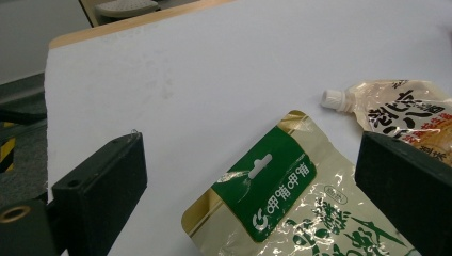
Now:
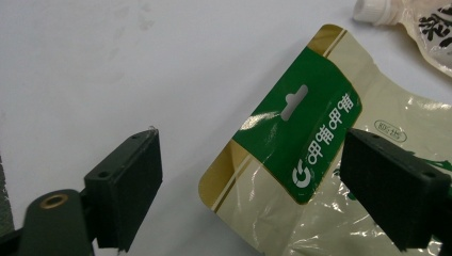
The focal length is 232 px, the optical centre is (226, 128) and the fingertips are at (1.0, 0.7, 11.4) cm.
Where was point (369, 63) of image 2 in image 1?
[324, 141]
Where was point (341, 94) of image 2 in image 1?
[299, 162]
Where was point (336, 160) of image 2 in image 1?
[290, 212]
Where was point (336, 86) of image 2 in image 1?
[295, 157]
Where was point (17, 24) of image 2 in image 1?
[76, 86]
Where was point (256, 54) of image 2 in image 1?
[244, 125]
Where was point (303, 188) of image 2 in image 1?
[260, 231]
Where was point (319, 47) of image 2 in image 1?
[285, 126]
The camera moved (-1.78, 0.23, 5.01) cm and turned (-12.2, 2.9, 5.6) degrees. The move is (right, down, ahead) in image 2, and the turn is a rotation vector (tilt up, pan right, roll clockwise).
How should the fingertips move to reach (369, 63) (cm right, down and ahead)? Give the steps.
In image 1: (324, 141)
Lens distortion: small
With the camera's turn undone = (324, 141) rotated by (12.2, -2.9, -5.6) degrees = (310, 82)
Disparity in x = 310 - 369 = -59 px
Pixels from centre = 310 - 226 = 84 px
Depth = (focal length * move right - pixels from centre * move ahead) / disparity = (232 * (-1.78) - 84 * 5.01) / (-59) = (-412.96 - 420.84) / (-59) = -833.8 / (-59) = 14.1 cm
Right of the camera = (x - centre x) * depth / focal length = (369 - 226) * 14.1 / 232 = 8.7 cm
Down from the camera = (y - centre y) * depth / focal length = (63 - 128) * 14.1 / 232 = -4.0 cm
From the fingertips = (right, down, depth) - fingertips = (8.7, -4.0, 14.1) - (1.0, 0.7, 11.4) = (7.7, -4.7, 2.7) cm
Would closing now pinch that exact spot? no
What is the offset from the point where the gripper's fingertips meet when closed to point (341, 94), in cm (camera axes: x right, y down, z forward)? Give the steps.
In image 1: (299, 162)
Lens distortion: small
With the camera's turn undone = (299, 162) rotated by (12.2, -2.9, -5.6) degrees = (286, 106)
Disparity in x = 286 - 341 = -55 px
Pixels from centre = 286 - 226 = 60 px
Depth = (focal length * move right - pixels from centre * move ahead) / disparity = (232 * (-1.78) - 60 * 5.01) / (-55) = (-412.96 - 300.6) / (-55) = -713.56 / (-55) = 13.0 cm
Right of the camera = (x - centre x) * depth / focal length = (341 - 226) * 13.0 / 232 = 6.4 cm
Down from the camera = (y - centre y) * depth / focal length = (94 - 128) * 13.0 / 232 = -1.9 cm
From the fingertips = (right, down, depth) - fingertips = (6.4, -1.9, 13.0) - (1.0, 0.7, 11.4) = (5.4, -2.6, 1.6) cm
Would closing now pinch that exact spot? no
